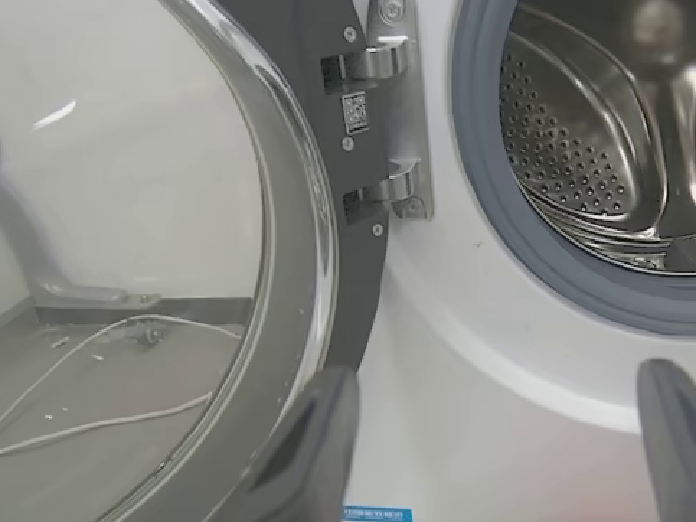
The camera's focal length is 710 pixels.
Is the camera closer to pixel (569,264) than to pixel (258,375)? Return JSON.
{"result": false}
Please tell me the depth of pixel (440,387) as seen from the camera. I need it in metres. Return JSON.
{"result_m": 0.535}
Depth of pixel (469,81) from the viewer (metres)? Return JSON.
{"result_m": 0.457}
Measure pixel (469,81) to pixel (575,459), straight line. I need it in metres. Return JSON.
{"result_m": 0.298}
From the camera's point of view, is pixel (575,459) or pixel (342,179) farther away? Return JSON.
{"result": "pixel (575,459)"}
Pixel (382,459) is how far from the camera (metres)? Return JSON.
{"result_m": 0.582}
